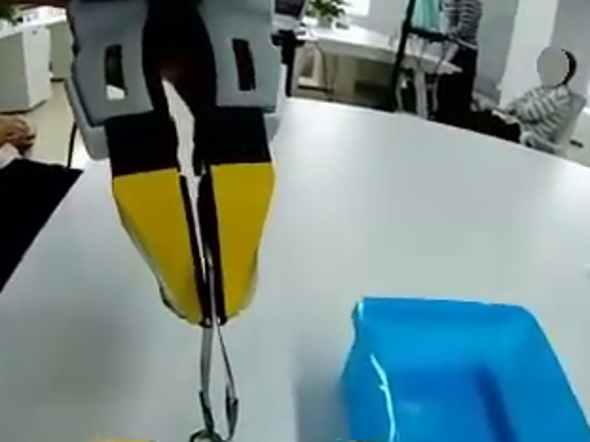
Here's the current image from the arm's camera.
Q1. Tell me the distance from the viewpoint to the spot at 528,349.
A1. 0.206 meters

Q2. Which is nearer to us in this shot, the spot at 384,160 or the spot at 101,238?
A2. The spot at 101,238

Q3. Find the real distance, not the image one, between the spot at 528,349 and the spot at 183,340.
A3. 0.211 meters

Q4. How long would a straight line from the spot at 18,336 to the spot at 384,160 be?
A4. 0.461 meters

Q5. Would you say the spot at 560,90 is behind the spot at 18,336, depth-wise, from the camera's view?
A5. Yes

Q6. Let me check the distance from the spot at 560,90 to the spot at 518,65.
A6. 2.072 meters

